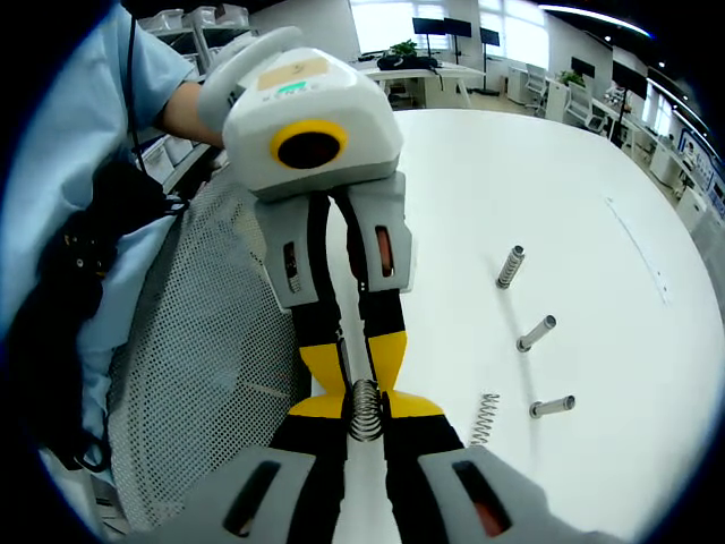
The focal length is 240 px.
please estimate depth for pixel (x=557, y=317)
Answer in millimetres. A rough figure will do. about 206 millimeters
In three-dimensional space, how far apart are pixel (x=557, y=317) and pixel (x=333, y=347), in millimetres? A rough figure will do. about 249 millimeters
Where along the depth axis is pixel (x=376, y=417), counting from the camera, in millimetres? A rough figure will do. about 96 millimeters
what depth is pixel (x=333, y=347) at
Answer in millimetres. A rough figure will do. about 121 millimeters
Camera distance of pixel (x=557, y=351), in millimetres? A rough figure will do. about 186 millimeters
